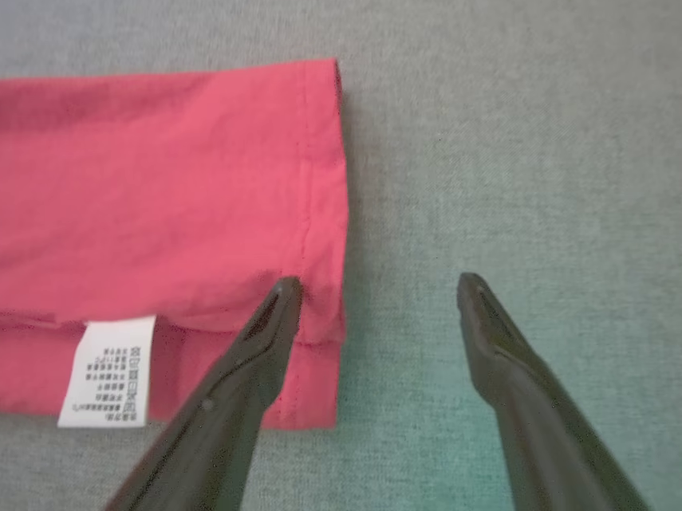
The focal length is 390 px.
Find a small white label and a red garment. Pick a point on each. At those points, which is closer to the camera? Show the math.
Small white label: at (108, 386), depth ≈ 11.3 cm
Red garment: at (112, 197), depth ≈ 13.7 cm
Compare the depths: 11.3 < 13.7
Closer: small white label
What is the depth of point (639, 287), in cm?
14.3
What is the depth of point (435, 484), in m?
0.130
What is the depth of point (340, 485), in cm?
13.1
